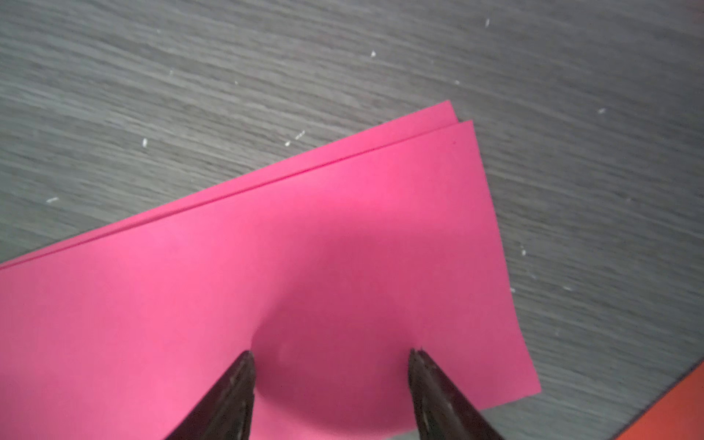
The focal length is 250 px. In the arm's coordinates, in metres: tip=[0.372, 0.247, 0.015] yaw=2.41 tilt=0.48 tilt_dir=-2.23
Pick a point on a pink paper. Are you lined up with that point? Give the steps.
Pink paper: at (345, 264)
Going straight down, the gripper lands at: (341, 362)
Error right in the image ≈ 0.001 m
Error up in the image ≈ 0.036 m
Image right, in the arm's axes = (cos(yaw), sin(yaw)) = (cos(2.41), sin(2.41)) = (-0.744, 0.668)
Image up, in the arm's axes = (-sin(yaw), cos(yaw)) = (-0.668, -0.744)
Move = error right × image right + error up × image up = 0.001 × (-0.744, 0.668) + 0.036 × (-0.668, -0.744) = (-0.025, -0.026) m
Goal = tip + move = (0.372, 0.247) + (-0.025, -0.026) = (0.347, 0.221) m
Length of the move = √((-0.025)² + (-0.026)²) = 0.036 m
Lined up (within 0.02 m)? 0.036 ≥ 0.02, so no
